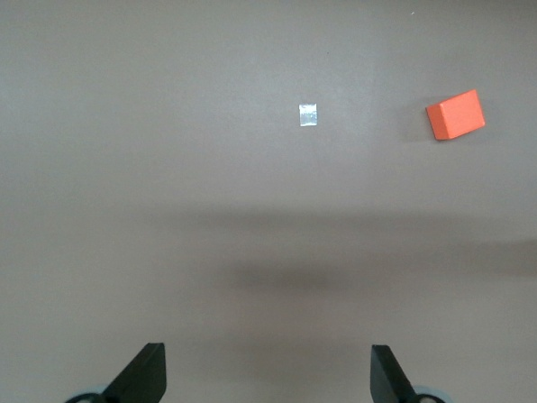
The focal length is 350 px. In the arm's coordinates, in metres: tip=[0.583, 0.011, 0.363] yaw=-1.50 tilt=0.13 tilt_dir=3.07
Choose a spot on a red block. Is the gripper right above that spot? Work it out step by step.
Red block: at (455, 116)
Going straight down, the gripper lands at: (288, 207)
Offset right in the picture ~ 0.220 m
Offset up in the picture ~ 0.125 m
Picture right, in the arm's axes = (cos(yaw), sin(yaw)) = (cos(-1.50), sin(-1.50)) = (0.071, -0.997)
Picture up, in the arm's axes = (-sin(yaw), cos(yaw)) = (0.997, 0.071)
Move = offset right * picture right + offset up * picture up = 0.220 * (0.071, -0.997) + 0.125 * (0.997, 0.071) = (0.140, -0.210) m
New position = tip + move = (0.583, 0.011) + (0.140, -0.210) = (0.723, -0.199) m
Distance to move = sqrt(0.140**2 + (-0.210)**2) = 0.252 m
Lined up (within 0.02 m)? 0.252 >= 0.02, so no
